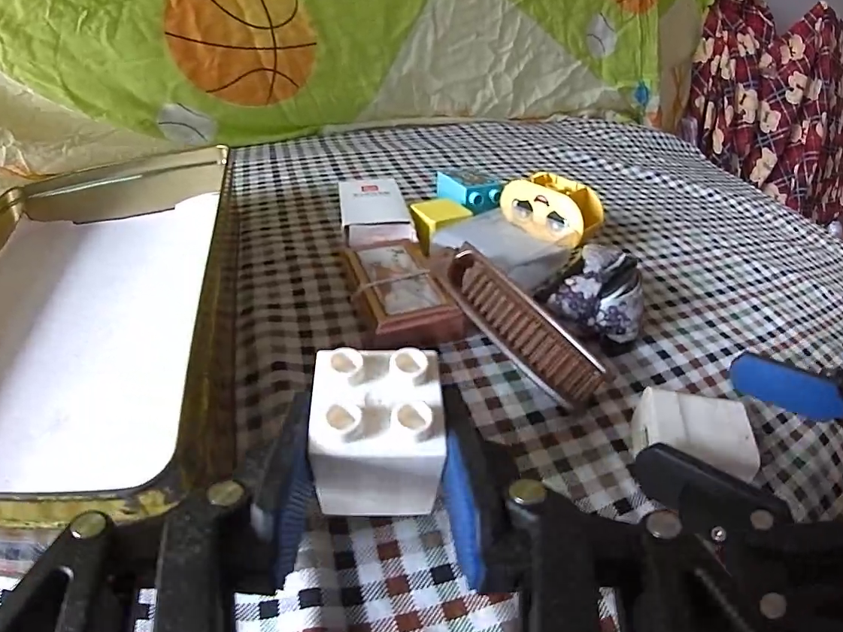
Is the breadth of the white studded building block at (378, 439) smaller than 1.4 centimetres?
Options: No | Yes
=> No
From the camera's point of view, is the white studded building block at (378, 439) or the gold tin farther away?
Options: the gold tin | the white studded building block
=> the gold tin
